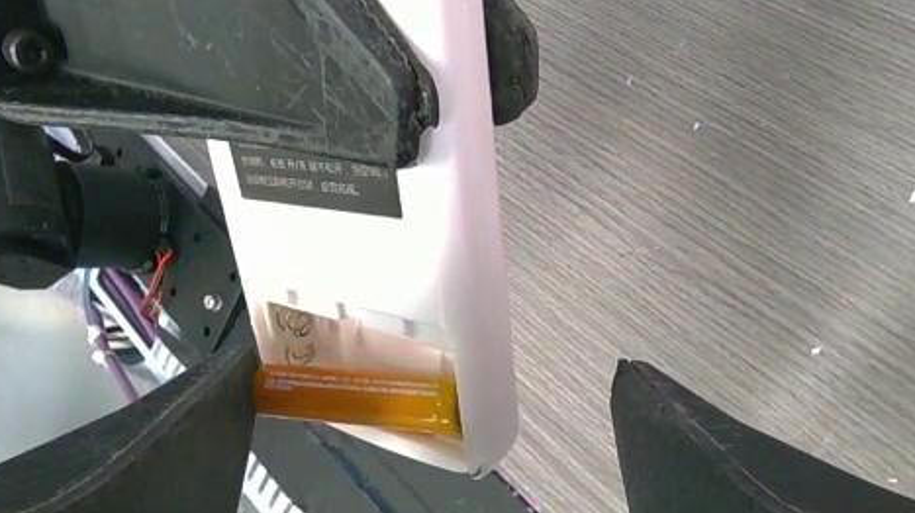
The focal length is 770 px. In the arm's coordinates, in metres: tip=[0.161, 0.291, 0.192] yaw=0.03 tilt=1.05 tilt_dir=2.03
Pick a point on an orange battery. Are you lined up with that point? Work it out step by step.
Orange battery: at (408, 404)
Spot straight below the gripper: (433, 370)
Error right in the image: about 0.009 m (measured parallel to the ground, though from here the point appears left of the landing spot)
Error up in the image: about -0.004 m
Image right, in the arm's axes = (cos(yaw), sin(yaw)) = (cos(0.03), sin(0.03)) = (1.000, 0.030)
Image up, in the arm's axes = (-sin(yaw), cos(yaw)) = (-0.030, 1.000)
Move = error right * image right + error up * image up = 0.009 * (1.000, 0.030) + (-0.004) * (-0.030, 1.000) = (0.009, -0.004) m
Target = tip + move = (0.161, 0.291) + (0.009, -0.004) = (0.170, 0.287) m
Length of the move = sqrt(0.009^2 + (-0.004)^2) = 0.010 m
Lined up (within 0.02 m)? 0.010 < 0.02, so yes
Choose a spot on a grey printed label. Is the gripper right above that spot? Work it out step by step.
Grey printed label: at (294, 179)
Spot straight below the gripper: (433, 370)
Error right in the image: about -0.001 m
Error up in the image: about 0.033 m
Image right, in the arm's axes = (cos(yaw), sin(yaw)) = (cos(0.03), sin(0.03)) = (1.000, 0.030)
Image up, in the arm's axes = (-sin(yaw), cos(yaw)) = (-0.030, 1.000)
Move = error right * image right + error up * image up = -0.001 * (1.000, 0.030) + 0.033 * (-0.030, 1.000) = (-0.002, 0.033) m
Target = tip + move = (0.161, 0.291) + (-0.002, 0.033) = (0.159, 0.324) m
Length of the move = sqrt((-0.002)^2 + 0.033^2) = 0.033 m
Lined up (within 0.02 m)? 0.033 >= 0.02, so no
